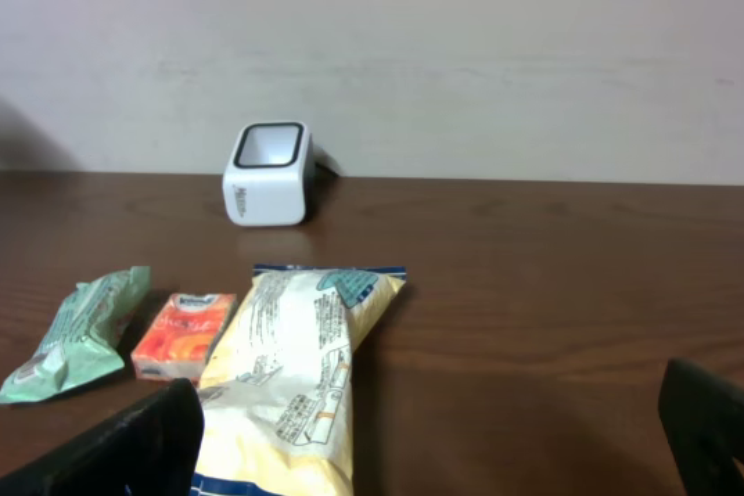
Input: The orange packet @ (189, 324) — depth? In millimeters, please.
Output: 321 mm
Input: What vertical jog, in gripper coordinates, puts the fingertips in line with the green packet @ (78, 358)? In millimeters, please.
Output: 119 mm down
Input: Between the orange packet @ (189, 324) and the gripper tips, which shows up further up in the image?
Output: the orange packet @ (189, 324)
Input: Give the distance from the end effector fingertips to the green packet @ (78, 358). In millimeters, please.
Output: 307 mm
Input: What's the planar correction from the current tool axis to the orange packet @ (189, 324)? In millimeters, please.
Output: 167 mm left, 113 mm down
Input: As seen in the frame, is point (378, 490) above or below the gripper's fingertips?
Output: below
